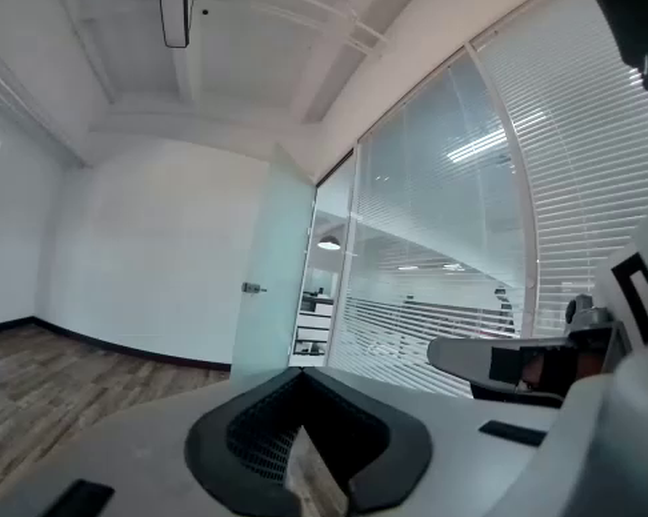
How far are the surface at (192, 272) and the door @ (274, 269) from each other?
around 3.0 ft

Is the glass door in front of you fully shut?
No, the glass door is standing open.

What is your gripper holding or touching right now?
My gripper doesn't appear to be holding or touching anything.

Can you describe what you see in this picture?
I see a bright room with white walls and a wood-look floor, an open frosted glass door, glass partitions with blinds, and grey and black robot parts in the foreground.

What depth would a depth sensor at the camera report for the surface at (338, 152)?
around 6.4 ft

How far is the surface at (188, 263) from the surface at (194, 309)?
around 1.7 ft

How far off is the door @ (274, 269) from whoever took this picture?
around 6.0 ft

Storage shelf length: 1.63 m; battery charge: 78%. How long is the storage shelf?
The storage shelf is 1.63 m long.

